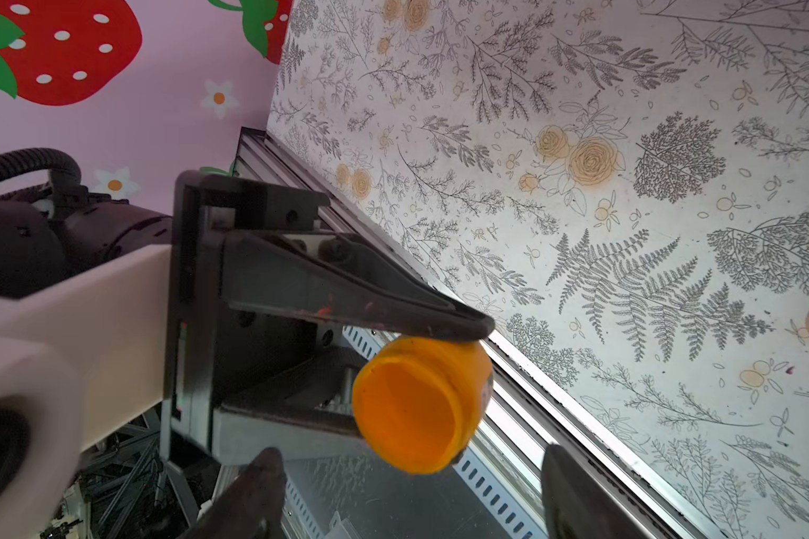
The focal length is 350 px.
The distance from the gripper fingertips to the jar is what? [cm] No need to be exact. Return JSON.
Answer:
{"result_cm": 2}
